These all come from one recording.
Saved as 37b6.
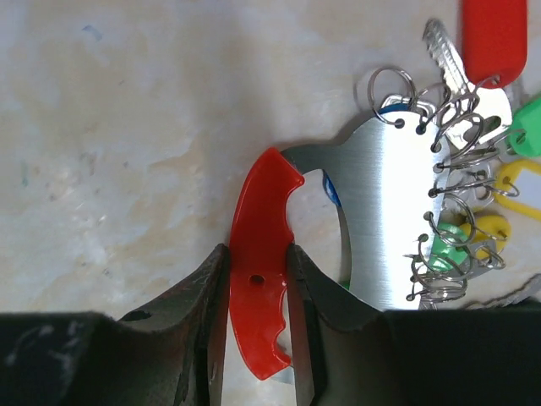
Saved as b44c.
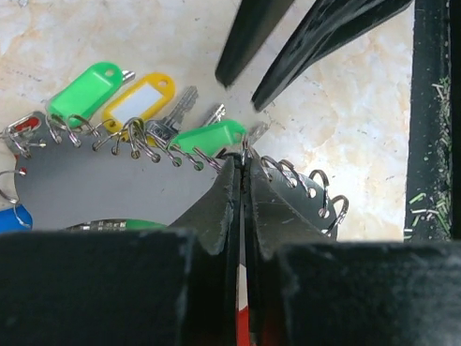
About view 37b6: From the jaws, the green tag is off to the right as seen in the photo.
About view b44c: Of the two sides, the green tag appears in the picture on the left.
